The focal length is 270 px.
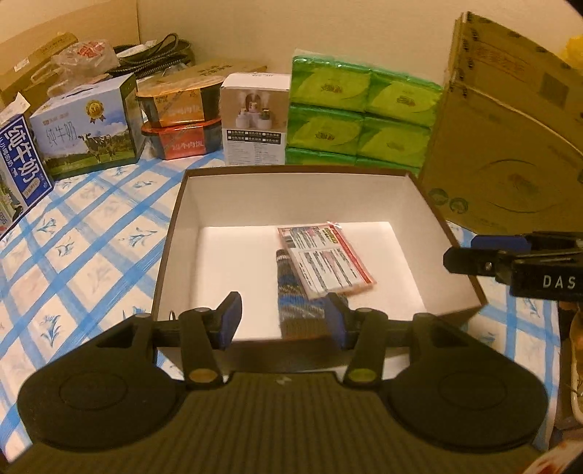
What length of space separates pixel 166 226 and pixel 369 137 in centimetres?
38.8

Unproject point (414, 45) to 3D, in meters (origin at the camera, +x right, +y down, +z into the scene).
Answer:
(0.449, -0.636, 0.694)

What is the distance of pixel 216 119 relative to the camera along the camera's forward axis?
22.00 inches

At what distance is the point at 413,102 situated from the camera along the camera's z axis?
38.8 cm

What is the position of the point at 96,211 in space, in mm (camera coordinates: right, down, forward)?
(-380, -40, 459)

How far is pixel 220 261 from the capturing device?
1.308 feet

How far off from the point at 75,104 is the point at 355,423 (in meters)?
0.694

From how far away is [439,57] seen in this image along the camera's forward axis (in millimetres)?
673

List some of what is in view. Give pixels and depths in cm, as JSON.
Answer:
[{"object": "flat printed packet", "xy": [324, 258], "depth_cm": 39.0}, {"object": "blue-checked cloth", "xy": [91, 255], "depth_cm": 38.5}, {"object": "open brown box", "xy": [292, 169], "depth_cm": 37.8}, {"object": "striped knitted sock", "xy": [288, 292], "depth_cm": 34.2}, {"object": "large cardboard box", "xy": [510, 152], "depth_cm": 32.8}, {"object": "white carton", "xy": [255, 120], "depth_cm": 48.7}]

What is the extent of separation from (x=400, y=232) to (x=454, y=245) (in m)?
0.134

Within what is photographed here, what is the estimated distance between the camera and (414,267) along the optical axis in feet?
1.266

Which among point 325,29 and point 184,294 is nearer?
point 184,294

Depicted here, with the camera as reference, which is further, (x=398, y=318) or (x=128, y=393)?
(x=398, y=318)

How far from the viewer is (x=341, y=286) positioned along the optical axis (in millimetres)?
354

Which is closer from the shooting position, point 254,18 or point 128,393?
point 128,393

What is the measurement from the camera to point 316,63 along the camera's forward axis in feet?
1.236

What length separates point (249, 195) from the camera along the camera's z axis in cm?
40.1

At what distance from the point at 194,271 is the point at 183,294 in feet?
0.207
